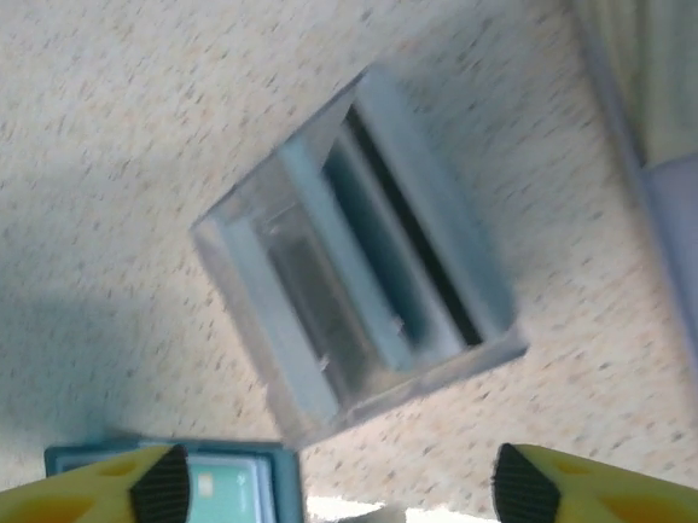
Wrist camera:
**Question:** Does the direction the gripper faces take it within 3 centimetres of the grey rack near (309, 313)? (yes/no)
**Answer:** yes

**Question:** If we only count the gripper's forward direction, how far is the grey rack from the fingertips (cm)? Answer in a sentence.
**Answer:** The remaining forward travel before the fingers are even with the grey rack is 7.9 centimetres.

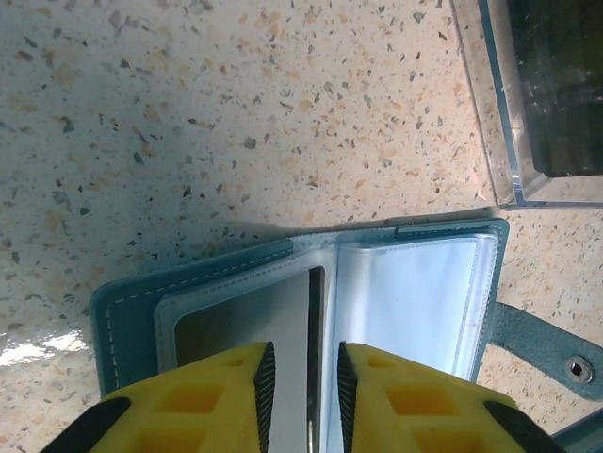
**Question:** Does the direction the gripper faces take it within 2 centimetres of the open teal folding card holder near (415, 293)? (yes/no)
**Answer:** no

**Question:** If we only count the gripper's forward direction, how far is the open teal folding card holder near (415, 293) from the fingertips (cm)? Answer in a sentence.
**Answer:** The remaining forward travel before the fingers are even with the open teal folding card holder near (415, 293) is 4.5 centimetres.

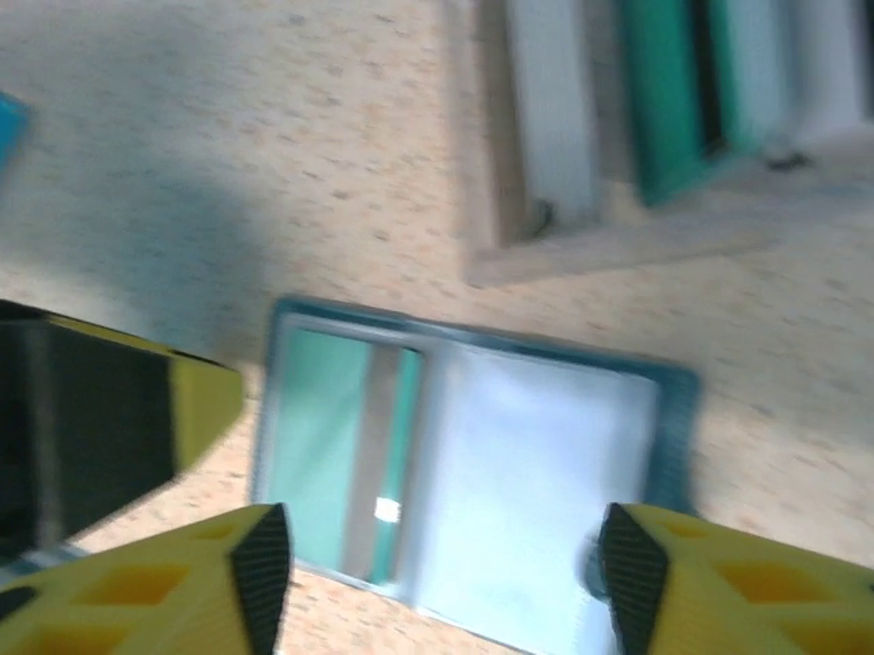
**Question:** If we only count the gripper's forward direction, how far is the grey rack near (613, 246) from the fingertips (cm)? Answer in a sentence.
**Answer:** The remaining forward travel before the fingers are even with the grey rack near (613, 246) is 9.7 centimetres.

